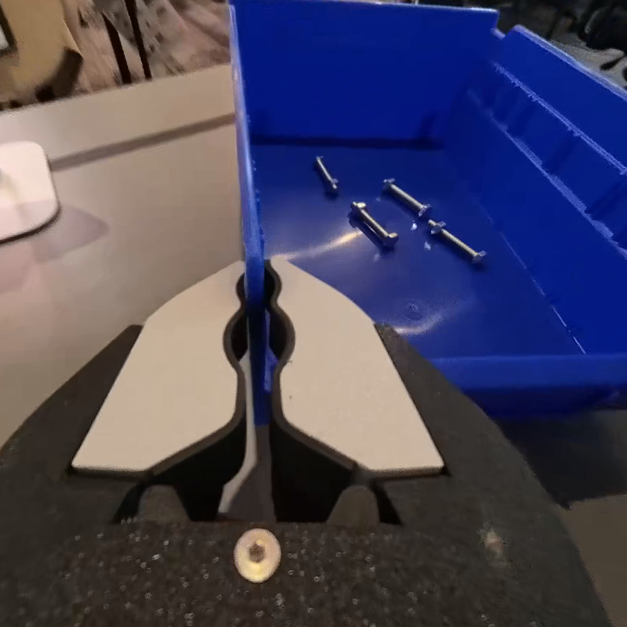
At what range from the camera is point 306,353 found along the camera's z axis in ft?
0.288

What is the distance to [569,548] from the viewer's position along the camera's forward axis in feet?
0.200

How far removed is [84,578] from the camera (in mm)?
45

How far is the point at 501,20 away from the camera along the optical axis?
2.924m

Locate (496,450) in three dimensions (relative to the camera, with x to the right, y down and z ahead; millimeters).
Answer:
(31, 23, 73)

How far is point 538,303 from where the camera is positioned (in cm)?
25.8

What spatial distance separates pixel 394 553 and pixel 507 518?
0.021 m

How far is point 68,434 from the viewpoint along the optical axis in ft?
0.210

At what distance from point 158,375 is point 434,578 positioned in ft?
0.189

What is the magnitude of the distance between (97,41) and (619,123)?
3576 millimetres

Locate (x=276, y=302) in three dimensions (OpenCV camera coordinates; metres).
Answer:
(-0.011, -0.003, 0.102)

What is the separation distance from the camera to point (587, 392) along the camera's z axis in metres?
0.165

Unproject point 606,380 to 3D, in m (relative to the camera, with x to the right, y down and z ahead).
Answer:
(0.107, 0.024, 0.161)

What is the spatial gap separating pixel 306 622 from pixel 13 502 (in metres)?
0.046

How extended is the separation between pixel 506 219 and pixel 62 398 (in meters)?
0.299

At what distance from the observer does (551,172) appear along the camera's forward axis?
259 millimetres

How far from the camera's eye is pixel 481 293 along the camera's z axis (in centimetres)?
25.6
